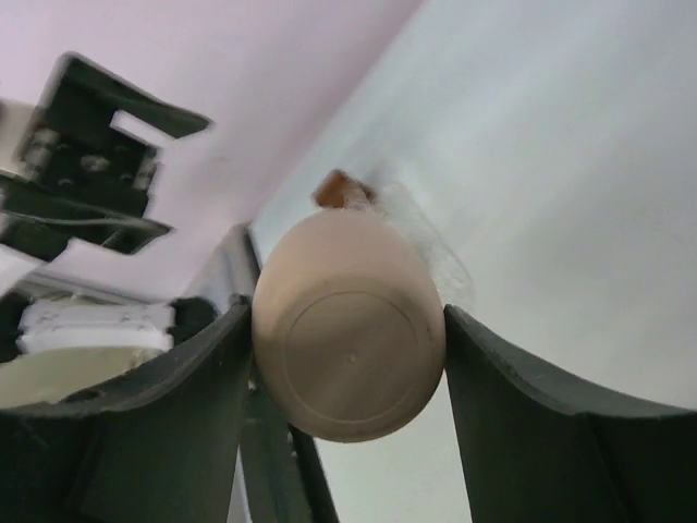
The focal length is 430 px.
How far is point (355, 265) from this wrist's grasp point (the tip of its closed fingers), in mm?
37

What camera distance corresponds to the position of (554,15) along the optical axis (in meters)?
0.520

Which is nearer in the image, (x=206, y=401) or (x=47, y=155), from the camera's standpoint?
(x=206, y=401)

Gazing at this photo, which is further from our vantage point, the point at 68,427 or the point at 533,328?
the point at 533,328

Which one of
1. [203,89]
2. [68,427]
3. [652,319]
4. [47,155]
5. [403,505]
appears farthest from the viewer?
[203,89]

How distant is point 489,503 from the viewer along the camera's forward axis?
0.315ft

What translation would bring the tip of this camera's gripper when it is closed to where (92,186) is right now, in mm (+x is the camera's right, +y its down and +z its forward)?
(-215, -80, 199)

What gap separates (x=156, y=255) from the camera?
944 millimetres

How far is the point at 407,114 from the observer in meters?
0.660

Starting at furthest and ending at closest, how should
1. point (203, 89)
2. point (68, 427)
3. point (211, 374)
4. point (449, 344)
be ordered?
point (203, 89), point (449, 344), point (211, 374), point (68, 427)

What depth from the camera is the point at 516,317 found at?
1.417 feet

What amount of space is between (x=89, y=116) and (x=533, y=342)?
438 millimetres

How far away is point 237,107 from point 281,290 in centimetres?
75.8

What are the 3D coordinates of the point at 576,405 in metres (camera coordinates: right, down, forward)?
(0.033, 0.021, 0.063)

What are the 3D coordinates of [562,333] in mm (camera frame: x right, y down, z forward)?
(195, 66, 396)

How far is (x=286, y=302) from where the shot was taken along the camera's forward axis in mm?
118

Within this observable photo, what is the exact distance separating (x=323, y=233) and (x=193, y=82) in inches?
28.67

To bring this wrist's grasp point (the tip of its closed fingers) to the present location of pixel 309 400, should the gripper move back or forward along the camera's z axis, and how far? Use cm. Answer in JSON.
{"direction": "back", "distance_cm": 2.8}

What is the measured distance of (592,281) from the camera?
1.283 feet

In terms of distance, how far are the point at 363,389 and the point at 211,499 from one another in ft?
0.154

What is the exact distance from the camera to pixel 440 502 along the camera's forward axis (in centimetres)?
42.6

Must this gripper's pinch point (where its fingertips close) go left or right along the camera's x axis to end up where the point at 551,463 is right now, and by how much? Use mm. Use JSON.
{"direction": "right", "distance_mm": 32}

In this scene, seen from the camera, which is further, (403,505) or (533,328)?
(403,505)

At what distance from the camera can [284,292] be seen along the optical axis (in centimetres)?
11.9

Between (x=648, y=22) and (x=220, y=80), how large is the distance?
63.1cm

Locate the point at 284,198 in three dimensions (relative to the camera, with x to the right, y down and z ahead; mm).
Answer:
(-137, -129, 848)

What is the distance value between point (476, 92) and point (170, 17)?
0.491m
